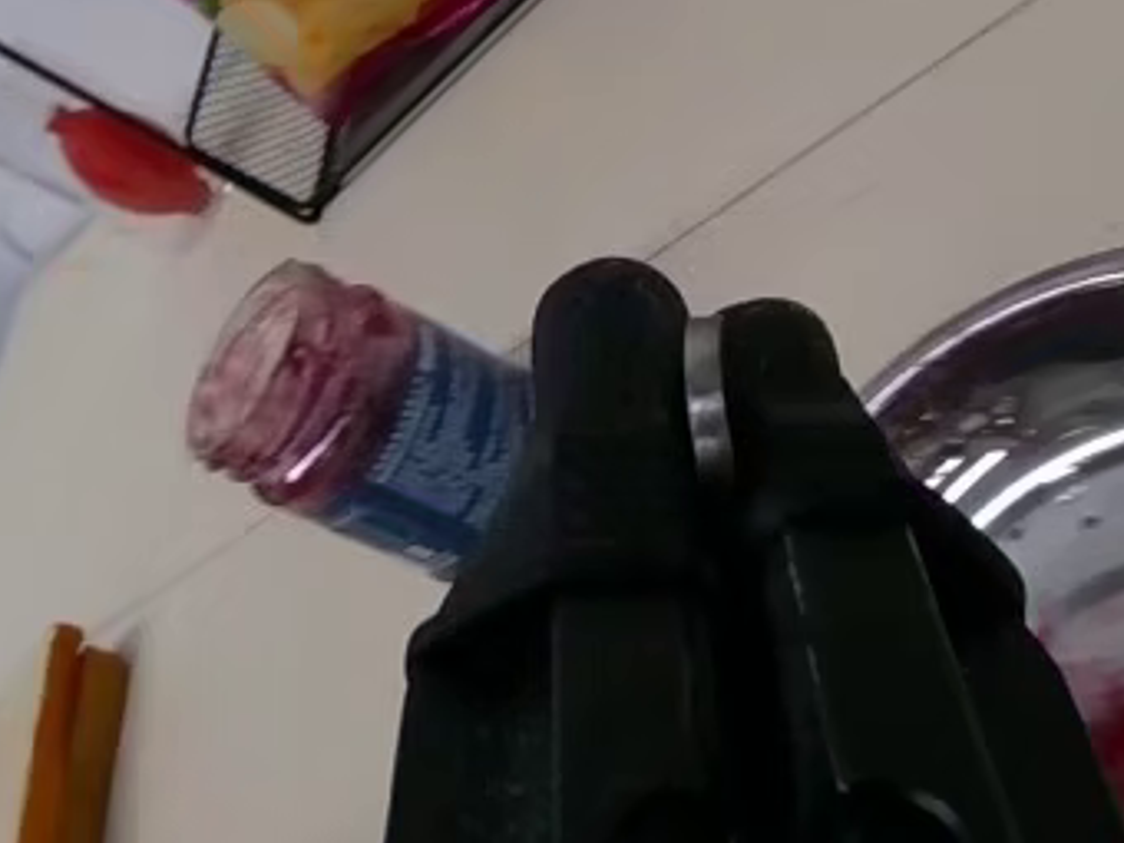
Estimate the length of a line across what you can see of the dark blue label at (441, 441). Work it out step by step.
Real size ≈ 5.0 cm
Endpoints: (389, 546), (485, 354)
Size in pixels = sqrt((485 - 389)^2 + (546 - 354)^2) = 215 px
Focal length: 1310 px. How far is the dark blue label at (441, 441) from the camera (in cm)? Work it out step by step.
Depth = focal length * real size / size in pixels = 1310 * 5.0 / 215 = 30.5 cm
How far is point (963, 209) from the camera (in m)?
0.265
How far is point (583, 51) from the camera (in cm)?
43.6
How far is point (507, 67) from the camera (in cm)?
48.0
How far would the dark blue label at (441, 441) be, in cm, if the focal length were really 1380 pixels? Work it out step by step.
Depth = focal length * real size / size in pixels = 1380 * 5.0 / 215 = 32.1 cm
